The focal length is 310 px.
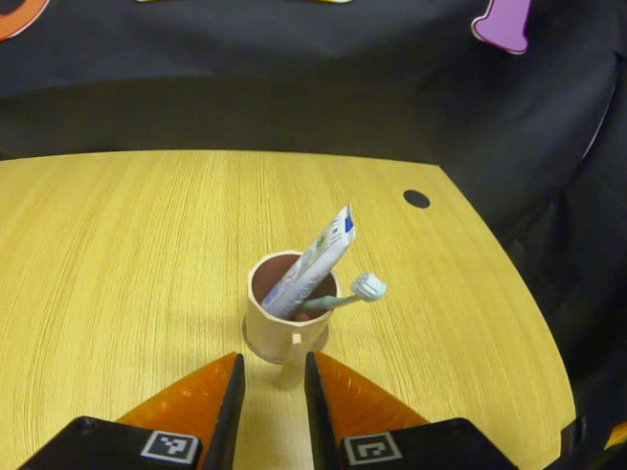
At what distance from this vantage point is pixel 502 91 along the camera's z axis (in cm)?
39.1

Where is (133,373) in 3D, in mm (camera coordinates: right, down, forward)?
(-130, 118, 176)

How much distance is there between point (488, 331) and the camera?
0.909ft

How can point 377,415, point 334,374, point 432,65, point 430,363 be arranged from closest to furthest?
point 377,415, point 334,374, point 430,363, point 432,65

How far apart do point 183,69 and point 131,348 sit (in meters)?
0.345

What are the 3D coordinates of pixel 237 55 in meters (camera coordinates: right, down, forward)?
(-0.083, -0.241, 0.296)

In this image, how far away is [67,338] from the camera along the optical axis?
18.1 centimetres

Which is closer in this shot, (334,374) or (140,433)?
(140,433)

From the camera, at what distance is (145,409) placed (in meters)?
0.072

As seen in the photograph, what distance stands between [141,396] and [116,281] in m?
0.135

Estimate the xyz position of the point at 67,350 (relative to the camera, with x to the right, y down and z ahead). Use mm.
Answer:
(-195, 108, 170)

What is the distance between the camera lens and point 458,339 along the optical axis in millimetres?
264

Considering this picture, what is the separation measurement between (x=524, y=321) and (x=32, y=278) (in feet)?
1.853

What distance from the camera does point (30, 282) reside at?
21.2 cm

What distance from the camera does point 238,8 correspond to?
0.241 metres

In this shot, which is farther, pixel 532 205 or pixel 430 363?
pixel 532 205

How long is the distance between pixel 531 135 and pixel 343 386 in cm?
55.8

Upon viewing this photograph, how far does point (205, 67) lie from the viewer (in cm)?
29.9

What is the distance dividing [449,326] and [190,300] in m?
0.252

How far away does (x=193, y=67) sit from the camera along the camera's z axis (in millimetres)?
294

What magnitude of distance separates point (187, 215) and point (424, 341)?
29.1cm

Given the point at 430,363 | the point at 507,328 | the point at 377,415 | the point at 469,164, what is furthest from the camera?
the point at 469,164

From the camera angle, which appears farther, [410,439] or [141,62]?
[141,62]
